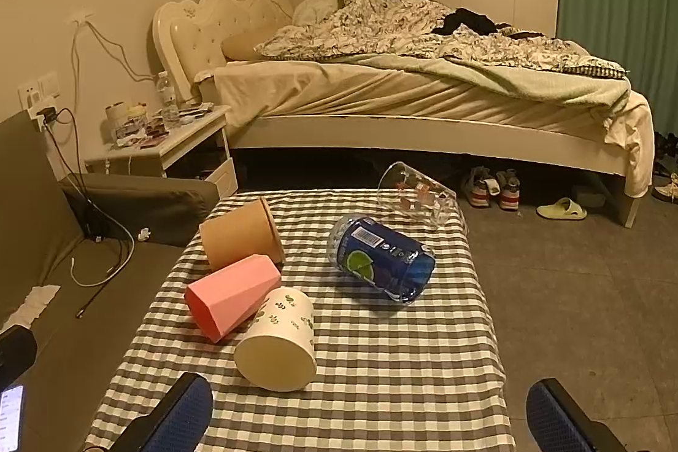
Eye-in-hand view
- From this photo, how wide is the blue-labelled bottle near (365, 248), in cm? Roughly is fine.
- Around 6 cm across.
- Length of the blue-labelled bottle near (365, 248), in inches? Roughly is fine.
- I'd say 5 in.
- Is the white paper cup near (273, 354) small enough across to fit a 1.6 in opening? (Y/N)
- N
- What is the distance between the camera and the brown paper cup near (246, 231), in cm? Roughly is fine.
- 42 cm from the camera.
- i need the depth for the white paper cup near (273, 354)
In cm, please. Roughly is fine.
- That's 30 cm.
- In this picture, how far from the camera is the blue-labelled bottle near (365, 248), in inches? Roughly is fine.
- Looks like 16 in.
